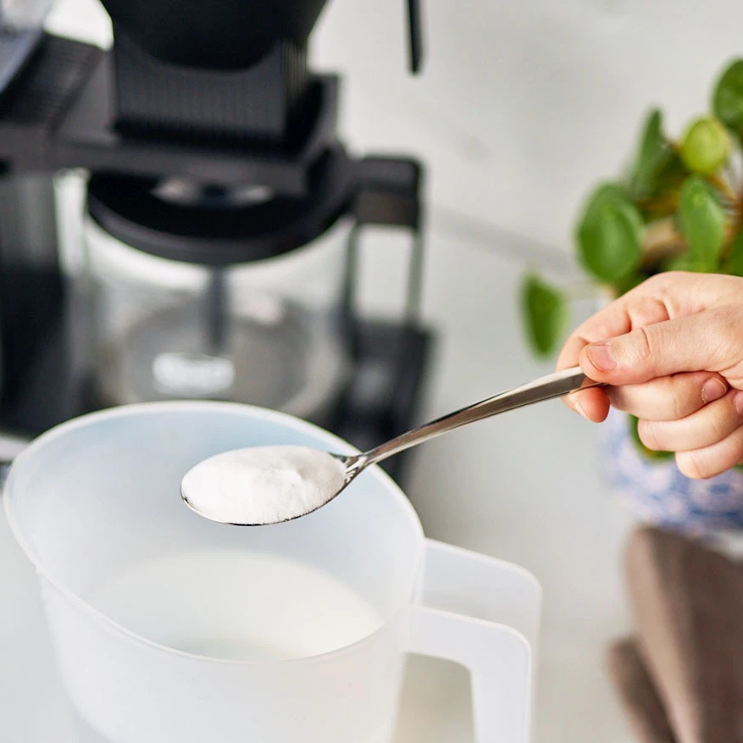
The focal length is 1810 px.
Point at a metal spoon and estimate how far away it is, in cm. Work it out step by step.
Location: (378, 452)
Opposite edges: (202, 513), (584, 378)
Span in pixels = √((584 - 202)² + (513 - 378)²) = 405 px
True span ≈ 15.9 cm
Distance from the camera = focal length · true span / span in pixels = 1810 · 15.9 / 405 = 71.1 cm
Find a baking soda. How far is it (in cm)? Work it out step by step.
Location: (263, 485)
Opposite edges: (181, 491), (346, 474)
Span in pixels = √((346 - 181)² + (491 - 474)²) = 166 px
True span ≈ 6.4 cm
Distance from the camera = focal length · true span / span in pixels = 1810 · 6.4 / 166 = 69.8 cm
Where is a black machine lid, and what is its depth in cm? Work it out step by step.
Location: (222, 216)
Opposite edges: (97, 221), (346, 208)
Span in pixels = √((346 - 97)² + (221 - 208)²) = 249 px
True span ≈ 11.6 cm
Distance from the camera = focal length · true span / span in pixels = 1810 · 11.6 / 249 = 84.3 cm
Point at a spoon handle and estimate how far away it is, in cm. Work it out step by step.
Location: (485, 410)
Opposite edges: (362, 457), (584, 374)
Span in pixels = √((584 - 362)² + (457 - 374)²) = 237 px
True span ≈ 9.3 cm
Distance from the camera = focal length · true span / span in pixels = 1810 · 9.3 / 237 = 71.0 cm
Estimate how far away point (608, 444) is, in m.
0.948
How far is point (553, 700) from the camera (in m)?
0.833
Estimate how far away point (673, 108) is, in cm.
100.4
